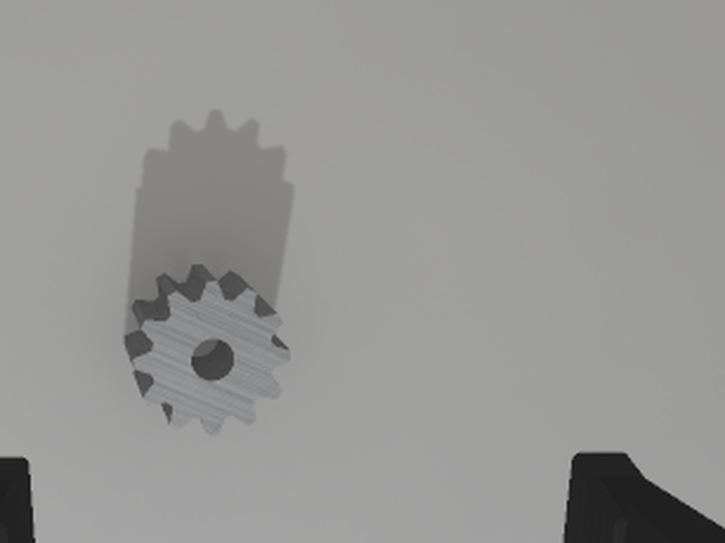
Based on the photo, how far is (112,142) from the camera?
8.67 inches

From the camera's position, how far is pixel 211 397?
8.49 inches

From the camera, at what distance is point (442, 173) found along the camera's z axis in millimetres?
240

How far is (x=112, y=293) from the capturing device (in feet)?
0.739

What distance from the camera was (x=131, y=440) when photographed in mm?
231

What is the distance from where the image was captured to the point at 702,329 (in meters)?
0.263

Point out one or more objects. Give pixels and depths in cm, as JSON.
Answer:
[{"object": "gear", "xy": [213, 371], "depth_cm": 22.1}]

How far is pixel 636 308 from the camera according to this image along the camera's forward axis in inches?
10.14

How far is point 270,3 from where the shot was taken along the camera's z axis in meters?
0.224
